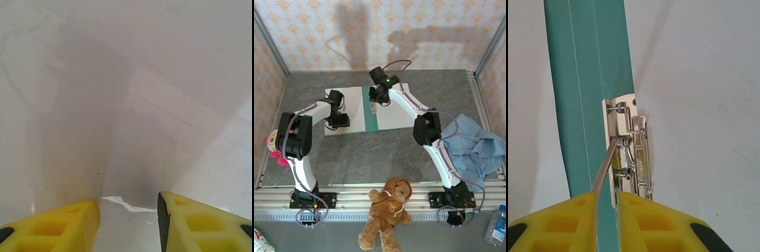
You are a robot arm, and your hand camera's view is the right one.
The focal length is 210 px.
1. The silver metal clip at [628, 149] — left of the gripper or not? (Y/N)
N
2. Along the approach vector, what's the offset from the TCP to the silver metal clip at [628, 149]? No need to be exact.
0.06 m
